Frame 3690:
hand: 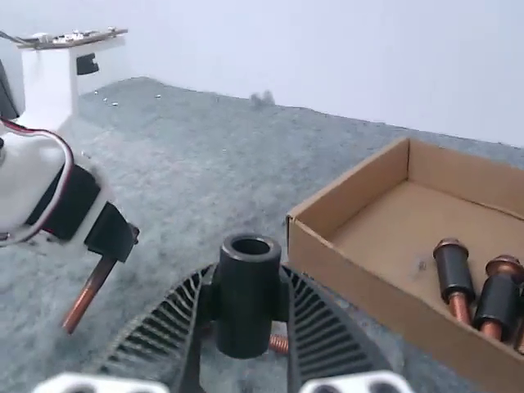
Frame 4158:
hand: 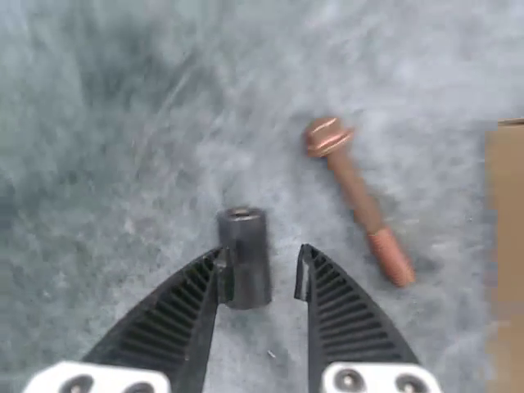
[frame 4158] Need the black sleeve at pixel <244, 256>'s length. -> It's about 35 mm long.
